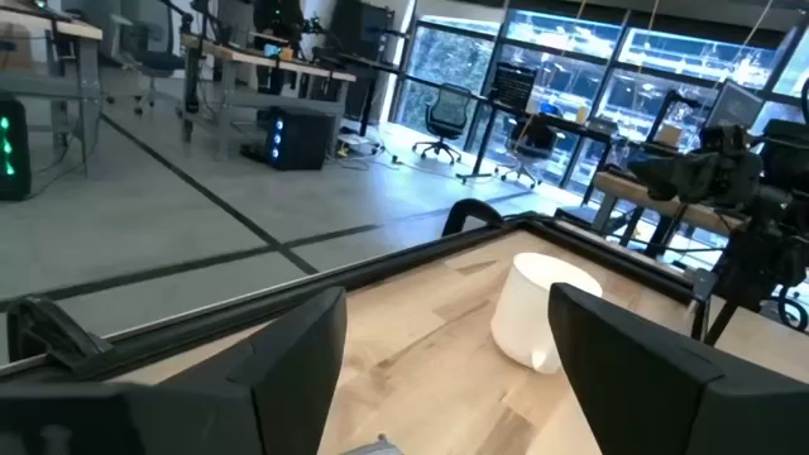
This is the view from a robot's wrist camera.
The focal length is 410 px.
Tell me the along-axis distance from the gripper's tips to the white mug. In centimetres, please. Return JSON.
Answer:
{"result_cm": 22.4}
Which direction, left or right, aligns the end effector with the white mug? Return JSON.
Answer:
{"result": "right"}
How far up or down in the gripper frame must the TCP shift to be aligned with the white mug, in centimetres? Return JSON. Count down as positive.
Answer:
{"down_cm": 13.6}
